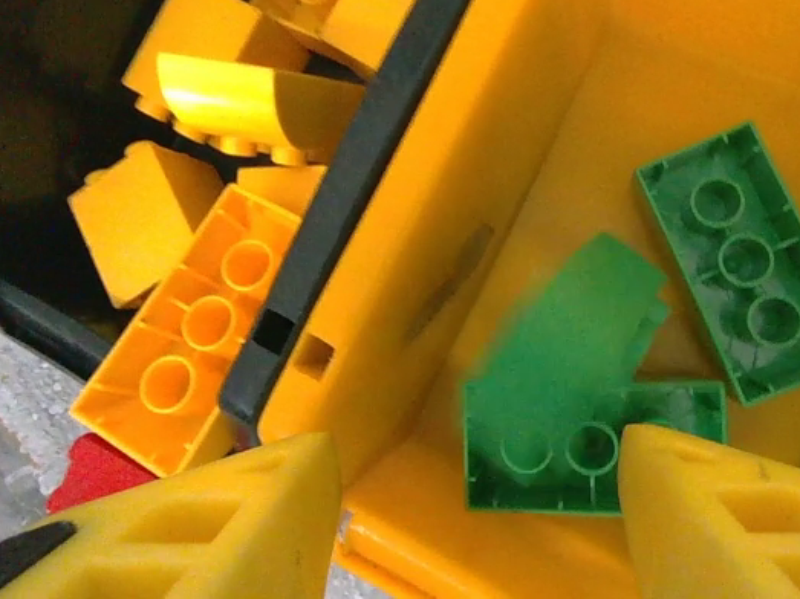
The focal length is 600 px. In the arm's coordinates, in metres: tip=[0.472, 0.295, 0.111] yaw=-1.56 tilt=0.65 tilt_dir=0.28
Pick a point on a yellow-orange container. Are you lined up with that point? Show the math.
Yellow-orange container: at (701, 35)
Going straight down, the gripper lands at: (526, 414)
Error right in the picture ~ 0.051 m
Error up in the picture ~ 0.099 m
Picture right, in the arm's axes = (cos(yaw), sin(yaw)) = (cos(-1.56), sin(-1.56)) = (0.011, -1.000)
Picture up, in the arm's axes = (-sin(yaw), cos(yaw)) = (1.000, 0.011)
Move = error right * picture right + error up * picture up = 0.051 * (0.011, -1.000) + 0.099 * (1.000, 0.011) = (0.100, -0.050) m
Target = tip + move = (0.472, 0.295) + (0.100, -0.050) = (0.572, 0.245) m
Length of the move = sqrt(0.100**2 + (-0.050)**2) = 0.112 m
Lined up (within 0.02 m)? 0.112 >= 0.02, so no
